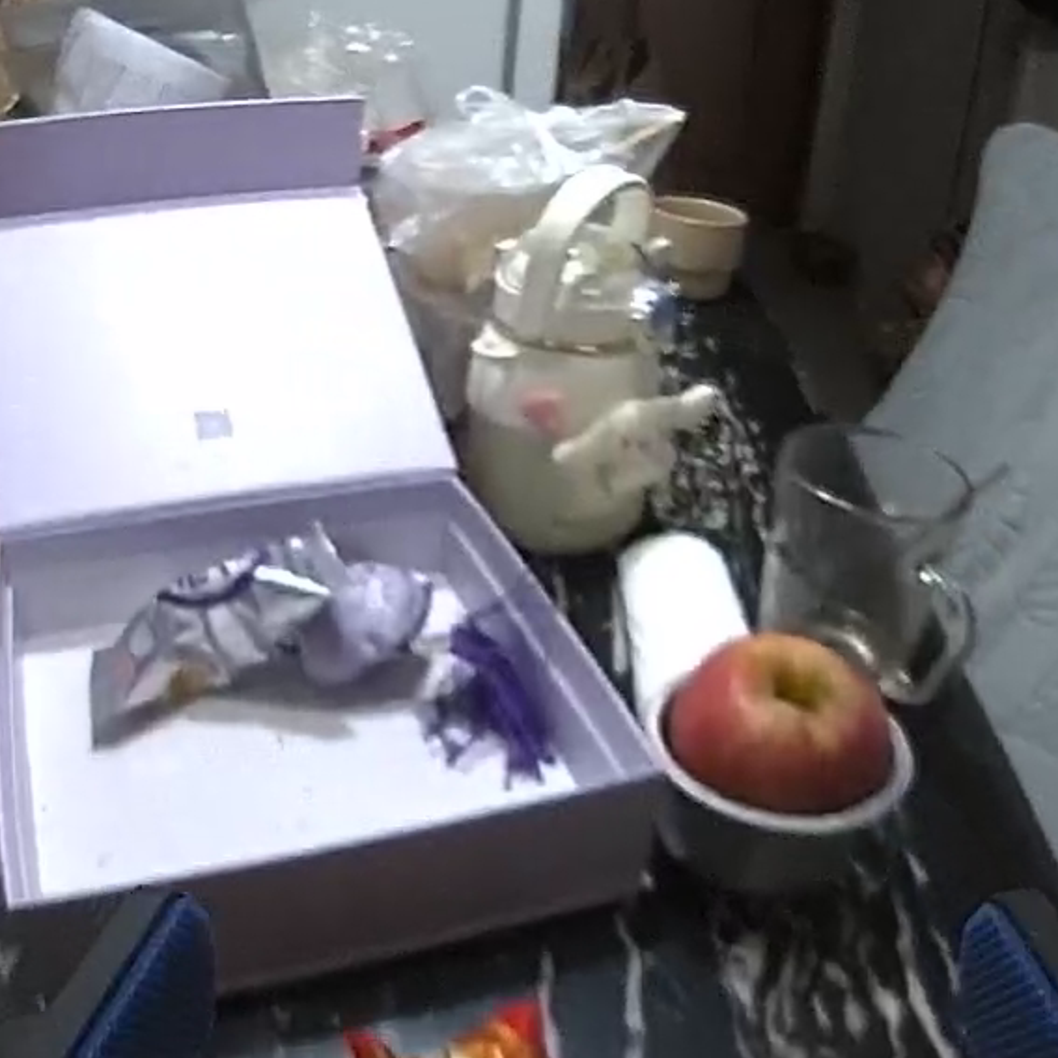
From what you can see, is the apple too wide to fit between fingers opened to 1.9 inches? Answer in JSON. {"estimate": true}
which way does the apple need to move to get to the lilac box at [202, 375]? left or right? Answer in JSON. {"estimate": "left"}
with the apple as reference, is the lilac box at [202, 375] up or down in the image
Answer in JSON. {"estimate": "up"}
